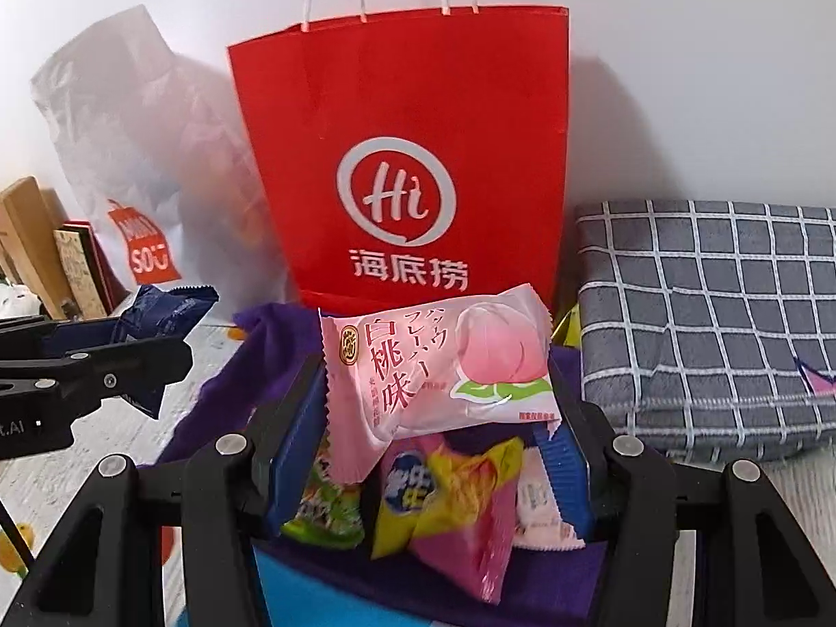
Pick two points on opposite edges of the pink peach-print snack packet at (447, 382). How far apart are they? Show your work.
Actual size ~ 5.4 cm
Edges: (328, 402), (547, 366)
Apparent size = sqrt((547 - 328)**2 + (402 - 366)**2) = 222 px
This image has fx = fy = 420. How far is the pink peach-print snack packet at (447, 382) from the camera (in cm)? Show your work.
Depth = focal length * actual size / apparent size = 420 * 5.4 / 222 = 10.2 cm
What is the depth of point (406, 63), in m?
0.229
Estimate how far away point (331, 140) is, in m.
0.270
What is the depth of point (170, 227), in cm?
31.9
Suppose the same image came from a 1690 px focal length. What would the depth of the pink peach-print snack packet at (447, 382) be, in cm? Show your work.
Depth = focal length * actual size / apparent size = 1690 * 5.4 / 222 = 41.1 cm
